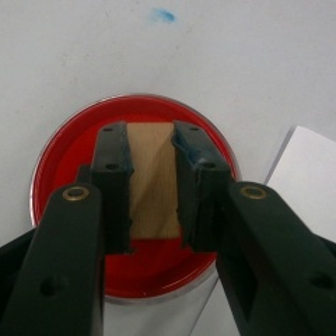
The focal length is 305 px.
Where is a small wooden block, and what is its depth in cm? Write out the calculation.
Location: (151, 174)
Endpoints: (149, 123), (156, 238)
Size in the image = sqrt((156 - 149)**2 + (238 - 123)**2) = 115 px
True size ~ 3.6 cm
Distance = focal length * true size / size in the image = 305 * 3.6 / 115 = 9.5 cm
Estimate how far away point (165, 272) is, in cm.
10.5
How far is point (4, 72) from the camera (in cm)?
14.6
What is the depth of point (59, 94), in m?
0.141
